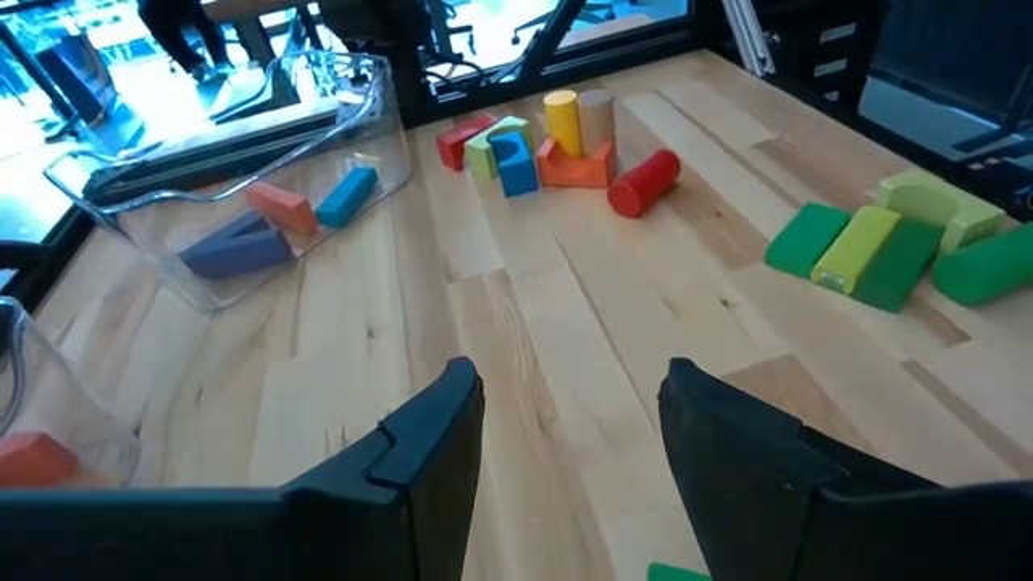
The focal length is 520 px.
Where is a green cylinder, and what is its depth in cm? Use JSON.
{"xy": [985, 271], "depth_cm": 27.6}
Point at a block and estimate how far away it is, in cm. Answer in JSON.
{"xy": [844, 260], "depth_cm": 31.2}
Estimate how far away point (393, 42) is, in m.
0.550
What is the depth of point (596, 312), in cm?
33.7
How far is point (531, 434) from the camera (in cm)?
27.9
